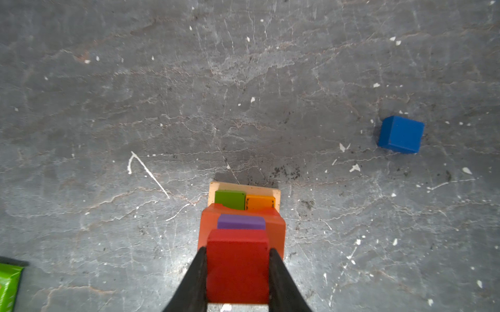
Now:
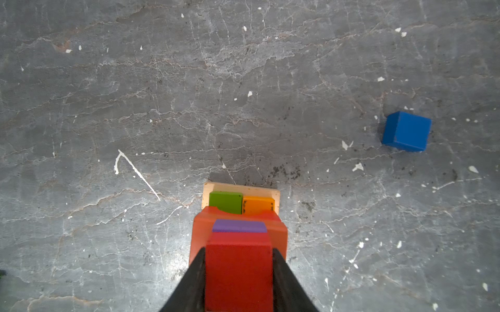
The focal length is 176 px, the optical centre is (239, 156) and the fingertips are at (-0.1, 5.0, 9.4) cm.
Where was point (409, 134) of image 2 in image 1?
[403, 137]
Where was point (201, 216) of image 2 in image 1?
[207, 210]
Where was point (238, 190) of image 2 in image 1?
[241, 189]
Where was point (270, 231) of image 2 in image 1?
[268, 224]
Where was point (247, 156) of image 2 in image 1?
[250, 157]
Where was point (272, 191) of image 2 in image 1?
[273, 190]
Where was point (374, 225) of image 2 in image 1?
[371, 223]
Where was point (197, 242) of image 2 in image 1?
[203, 236]
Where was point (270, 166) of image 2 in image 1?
[272, 167]
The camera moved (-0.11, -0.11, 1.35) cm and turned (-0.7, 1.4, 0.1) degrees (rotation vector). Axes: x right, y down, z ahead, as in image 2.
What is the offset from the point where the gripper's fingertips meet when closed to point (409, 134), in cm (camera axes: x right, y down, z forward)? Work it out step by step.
In image 1: (403, 137)
Lens distortion: small
Without the rotation = (403, 137) rotated by (0.7, -1.4, -0.1) degrees = (395, 135)
Disparity in x = 395 − 409 = -14 px
Pixels from centre = 395 − 239 = 156 px
Depth = (focal length × move right − pixels from centre × move ahead) / disparity = (176 × (-0.11) − 156 × 1.35) / (-14) = (-19.36 − 210.6) / (-14) = -229.96 / (-14) = 16.4 cm
Right of the camera ≈ 16.0 cm
Down from the camera ≈ -1.9 cm
From the fingertips = (right, down, depth) − fingertips = (16.0, -1.9, 16.4) − (-0.1, 5.0, 9.4) = (16.1, -6.9, 7.0) cm
If I closed now, would that point be between the fingertips? no
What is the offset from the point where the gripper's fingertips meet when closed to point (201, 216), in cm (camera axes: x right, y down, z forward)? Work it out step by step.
In image 1: (207, 210)
Lens distortion: small
Without the rotation = (207, 210) rotated by (0.7, -1.4, -0.1) degrees = (203, 208)
Disparity in y = 208 − 216 = -8 px, too small to triangulate
Depth by eye ≈ 11.5 cm
Right of the camera ≈ -2.5 cm
Down from the camera ≈ 3.7 cm
From the fingertips = (right, down, depth) − fingertips = (-2.5, 3.7, 11.5) − (-0.1, 5.0, 9.4) = (-2.4, -1.3, 2.1) cm
If I closed now, would that point be between the fingertips? no
